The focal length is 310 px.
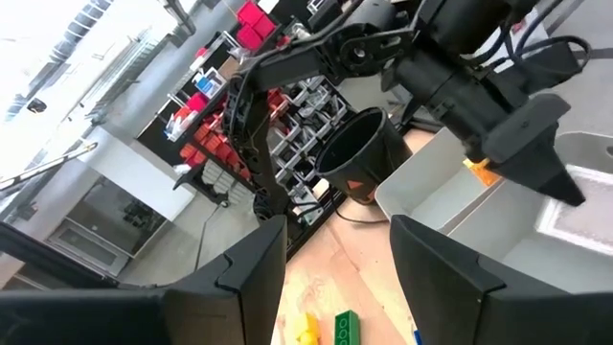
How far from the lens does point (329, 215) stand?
73.4 centimetres

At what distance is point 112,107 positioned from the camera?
4.53m

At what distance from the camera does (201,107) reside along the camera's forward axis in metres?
2.32

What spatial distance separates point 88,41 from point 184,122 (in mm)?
2082

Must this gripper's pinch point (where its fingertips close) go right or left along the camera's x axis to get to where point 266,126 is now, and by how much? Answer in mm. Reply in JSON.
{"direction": "left", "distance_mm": 78}

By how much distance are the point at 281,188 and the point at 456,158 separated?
35.6 cm

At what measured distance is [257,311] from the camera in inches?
2.70

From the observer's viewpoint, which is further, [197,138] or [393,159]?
[197,138]

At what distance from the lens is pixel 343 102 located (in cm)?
236.7

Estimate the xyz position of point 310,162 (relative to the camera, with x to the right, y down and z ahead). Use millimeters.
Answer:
(23, -96, 2406)

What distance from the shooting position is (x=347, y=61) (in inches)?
12.13

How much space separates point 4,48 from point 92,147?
6.863 ft

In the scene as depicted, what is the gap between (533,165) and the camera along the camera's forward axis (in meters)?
0.27

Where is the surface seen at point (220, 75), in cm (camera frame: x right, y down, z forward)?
(-62.3, -71.3, 221.2)

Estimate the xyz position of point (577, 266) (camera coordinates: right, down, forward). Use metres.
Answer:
(0.271, 0.092, 0.308)

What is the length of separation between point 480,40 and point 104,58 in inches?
183.59

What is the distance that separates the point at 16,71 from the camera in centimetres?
305.2

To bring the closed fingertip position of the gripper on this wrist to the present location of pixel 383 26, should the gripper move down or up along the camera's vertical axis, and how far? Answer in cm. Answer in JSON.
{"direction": "up", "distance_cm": 15.9}

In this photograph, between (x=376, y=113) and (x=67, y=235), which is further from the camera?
(x=67, y=235)

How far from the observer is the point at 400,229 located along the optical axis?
0.09 m

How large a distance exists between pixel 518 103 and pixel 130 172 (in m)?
5.59

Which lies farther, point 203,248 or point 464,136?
point 203,248

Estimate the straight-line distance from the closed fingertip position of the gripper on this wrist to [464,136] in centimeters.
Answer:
24.1

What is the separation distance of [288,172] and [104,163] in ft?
12.93

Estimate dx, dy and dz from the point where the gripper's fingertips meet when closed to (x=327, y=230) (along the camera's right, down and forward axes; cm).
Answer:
(3.3, 10.7, 59.4)

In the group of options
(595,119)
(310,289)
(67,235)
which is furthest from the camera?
(67,235)

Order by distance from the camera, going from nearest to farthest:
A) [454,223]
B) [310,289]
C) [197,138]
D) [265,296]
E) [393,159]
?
[265,296]
[454,223]
[393,159]
[310,289]
[197,138]
